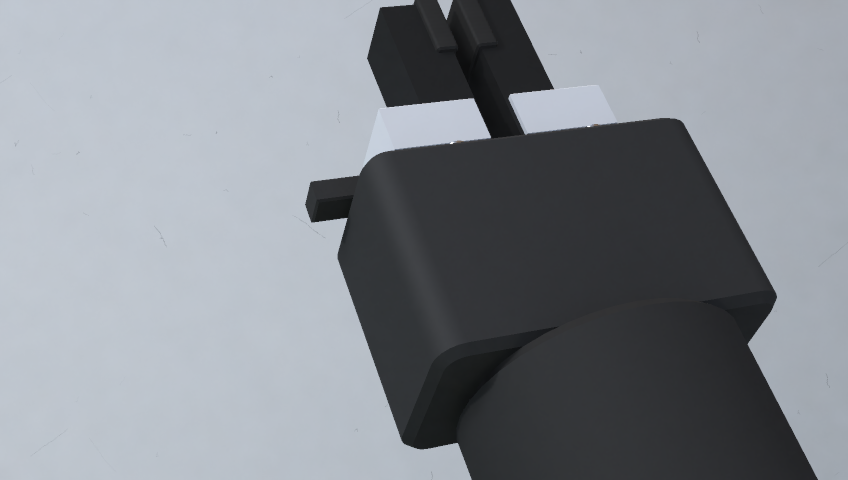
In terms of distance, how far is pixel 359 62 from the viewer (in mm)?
1488

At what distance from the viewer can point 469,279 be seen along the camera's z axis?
285mm

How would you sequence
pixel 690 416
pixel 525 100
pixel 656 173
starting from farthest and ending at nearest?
pixel 525 100, pixel 656 173, pixel 690 416

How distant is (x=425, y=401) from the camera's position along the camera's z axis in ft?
0.945

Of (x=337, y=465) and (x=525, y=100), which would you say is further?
(x=337, y=465)

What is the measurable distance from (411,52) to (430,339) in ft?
0.285

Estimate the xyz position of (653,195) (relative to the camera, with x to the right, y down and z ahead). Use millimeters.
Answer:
(50, -10, 309)

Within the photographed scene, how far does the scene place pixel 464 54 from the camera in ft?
1.148

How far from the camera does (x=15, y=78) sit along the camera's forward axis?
1479mm

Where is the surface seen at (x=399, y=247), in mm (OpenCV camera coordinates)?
(-5, 2, 290)

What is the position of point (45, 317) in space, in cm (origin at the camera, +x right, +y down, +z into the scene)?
(-36.8, 7.5, 137.7)

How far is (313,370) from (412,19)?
103.4cm

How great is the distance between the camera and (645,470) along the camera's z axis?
0.844ft

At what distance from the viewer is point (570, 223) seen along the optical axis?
29.9 cm

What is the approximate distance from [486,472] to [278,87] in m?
1.223

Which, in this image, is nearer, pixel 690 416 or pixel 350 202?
pixel 690 416

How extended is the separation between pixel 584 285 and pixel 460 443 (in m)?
0.042

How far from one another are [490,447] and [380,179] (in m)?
0.061

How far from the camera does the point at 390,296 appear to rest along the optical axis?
29.6 cm

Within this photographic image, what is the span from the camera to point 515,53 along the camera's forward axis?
0.344 m

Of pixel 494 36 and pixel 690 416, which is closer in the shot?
pixel 690 416

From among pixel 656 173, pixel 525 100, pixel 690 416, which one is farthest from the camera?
pixel 525 100

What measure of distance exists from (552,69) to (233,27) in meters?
0.341
